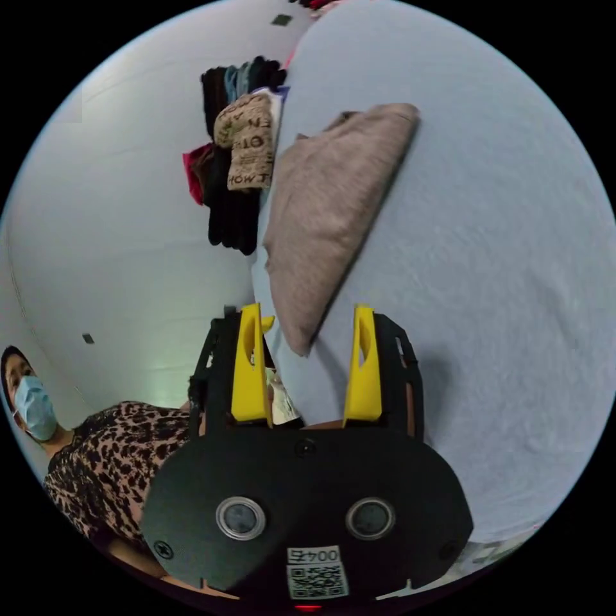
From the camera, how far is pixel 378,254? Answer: ~12.5 cm
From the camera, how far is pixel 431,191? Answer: ~7.6 cm
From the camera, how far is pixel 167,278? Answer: ~85.8 cm
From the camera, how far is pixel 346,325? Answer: ~17.5 cm
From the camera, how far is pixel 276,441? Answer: ~4.6 cm
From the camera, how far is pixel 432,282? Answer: ~8.9 cm
